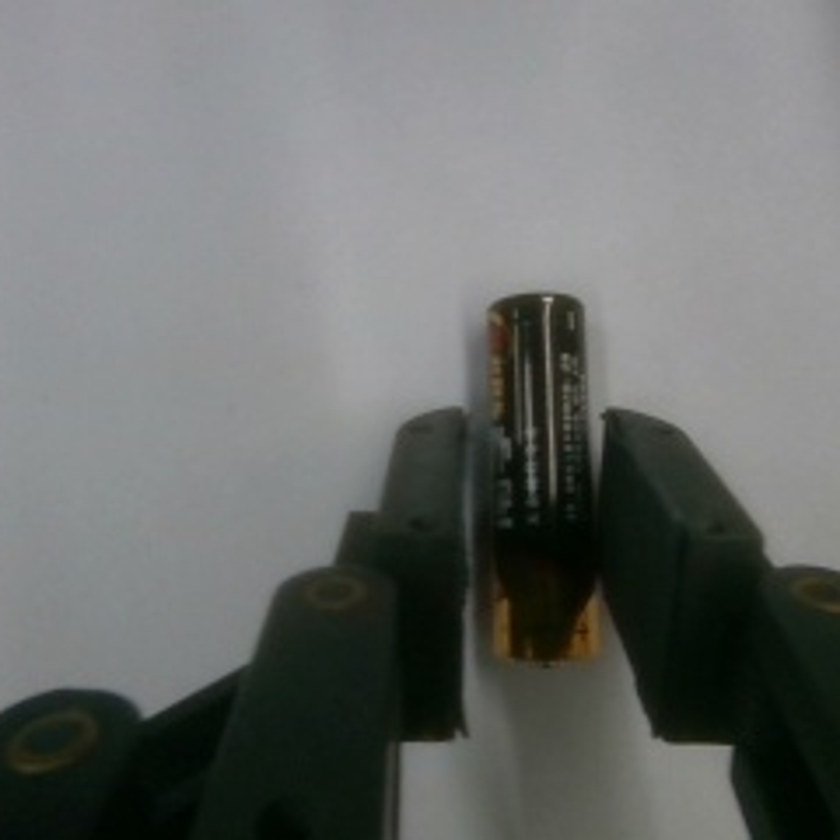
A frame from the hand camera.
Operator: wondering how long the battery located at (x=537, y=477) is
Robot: 0.048 m.
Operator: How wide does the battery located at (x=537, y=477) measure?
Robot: 0.013 m.
